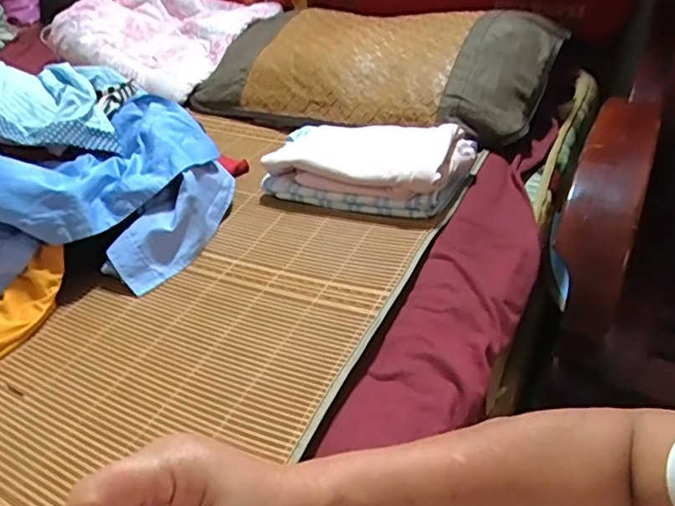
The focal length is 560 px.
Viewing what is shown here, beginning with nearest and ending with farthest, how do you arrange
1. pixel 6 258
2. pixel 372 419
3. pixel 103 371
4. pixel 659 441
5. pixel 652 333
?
pixel 659 441 < pixel 372 419 < pixel 103 371 < pixel 6 258 < pixel 652 333

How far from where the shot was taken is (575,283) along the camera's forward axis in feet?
1.99

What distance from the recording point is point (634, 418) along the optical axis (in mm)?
356

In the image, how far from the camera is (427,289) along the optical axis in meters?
0.63

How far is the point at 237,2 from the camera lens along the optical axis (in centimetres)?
133.3

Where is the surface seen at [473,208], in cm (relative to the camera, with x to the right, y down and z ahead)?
(17.3, -5.6, 71.7)

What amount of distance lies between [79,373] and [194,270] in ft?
0.62

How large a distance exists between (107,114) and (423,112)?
1.551ft

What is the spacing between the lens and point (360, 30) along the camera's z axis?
1.06 meters

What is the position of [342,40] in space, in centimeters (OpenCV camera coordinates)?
(0.8, -39.3, 104.0)

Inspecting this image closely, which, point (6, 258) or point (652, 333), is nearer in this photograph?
point (6, 258)

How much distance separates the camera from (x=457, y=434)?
344 mm

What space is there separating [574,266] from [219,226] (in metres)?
0.46

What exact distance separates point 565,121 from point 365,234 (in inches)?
15.66

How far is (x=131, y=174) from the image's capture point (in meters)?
0.72

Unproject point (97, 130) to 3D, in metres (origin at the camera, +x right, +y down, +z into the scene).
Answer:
(-0.330, -0.169, 0.761)

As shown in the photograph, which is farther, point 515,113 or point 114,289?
point 515,113

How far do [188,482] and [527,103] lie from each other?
2.509 ft

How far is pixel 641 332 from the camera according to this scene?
0.72 metres

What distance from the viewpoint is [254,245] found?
739 millimetres

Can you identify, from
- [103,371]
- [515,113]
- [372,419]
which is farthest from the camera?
[515,113]

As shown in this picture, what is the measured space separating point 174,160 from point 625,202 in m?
0.54

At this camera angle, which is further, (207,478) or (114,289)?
(114,289)
